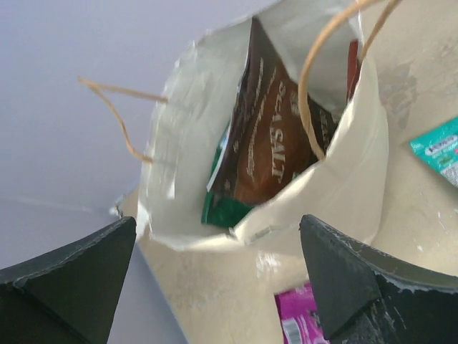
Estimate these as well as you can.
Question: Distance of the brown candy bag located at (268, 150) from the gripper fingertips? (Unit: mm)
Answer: I estimate 161 mm.

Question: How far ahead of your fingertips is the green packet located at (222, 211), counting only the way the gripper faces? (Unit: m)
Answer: 0.133 m or so.

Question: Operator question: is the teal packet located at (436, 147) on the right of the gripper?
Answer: yes

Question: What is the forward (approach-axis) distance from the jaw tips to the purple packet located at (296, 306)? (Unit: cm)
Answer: I'd say 4.6 cm.

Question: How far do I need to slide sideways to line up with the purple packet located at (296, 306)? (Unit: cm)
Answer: My estimate is 10.0 cm right.

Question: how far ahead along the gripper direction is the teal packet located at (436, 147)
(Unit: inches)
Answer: 8.4 in more.

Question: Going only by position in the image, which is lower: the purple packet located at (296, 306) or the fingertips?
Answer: In the image, the purple packet located at (296, 306) appears lower than the fingertips.

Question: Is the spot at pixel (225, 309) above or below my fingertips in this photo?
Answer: In the photo, the spot at pixel (225, 309) is below the fingertips.

